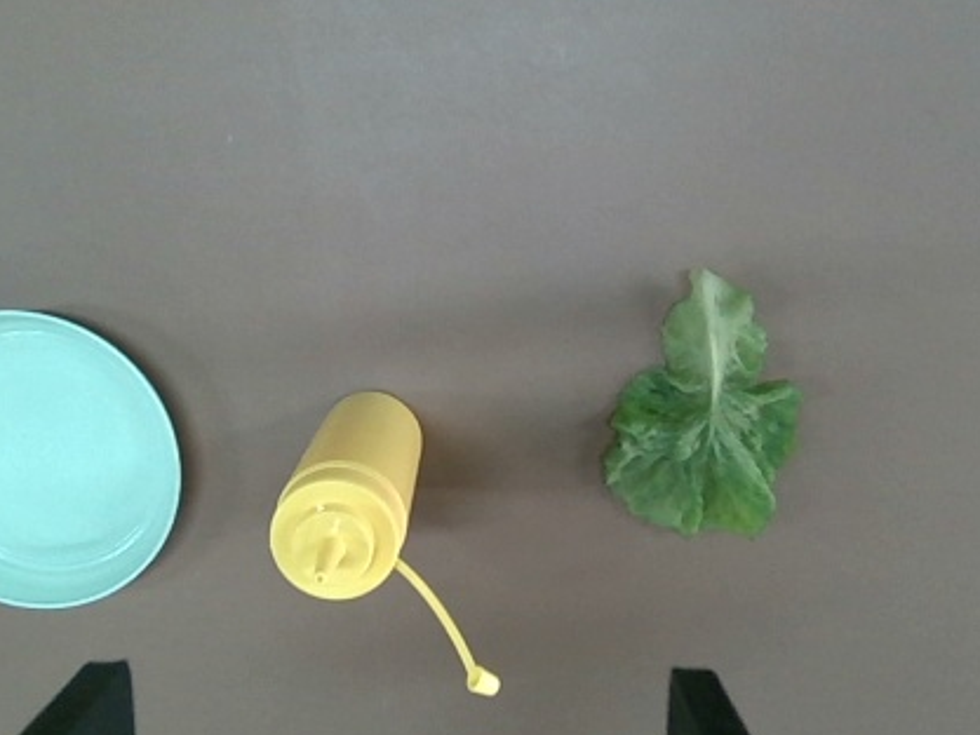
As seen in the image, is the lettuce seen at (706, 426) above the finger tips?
Yes.
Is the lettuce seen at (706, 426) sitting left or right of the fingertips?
right
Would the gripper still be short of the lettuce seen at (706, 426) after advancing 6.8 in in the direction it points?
Yes.
